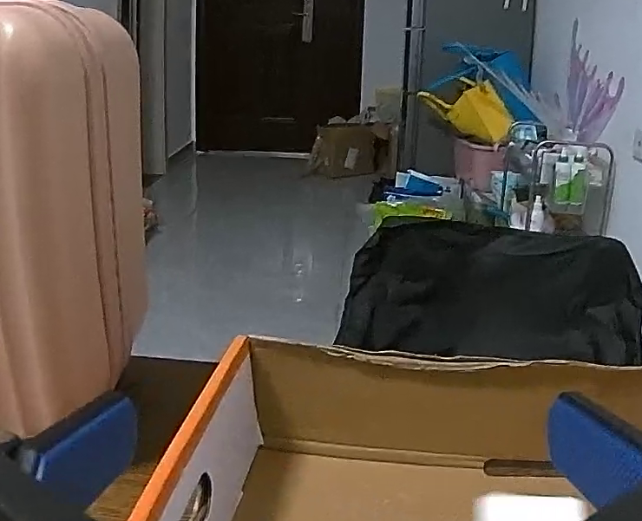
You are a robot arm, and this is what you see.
How far away from the viewer does the spot at <585, 458> sit in meters? Number only.
0.117
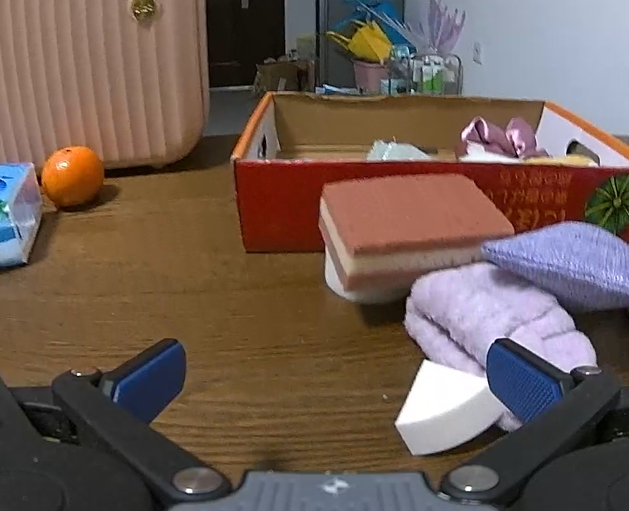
How far away from the viewer does the spot at <326, 431> sit in meters? Number only.
0.203
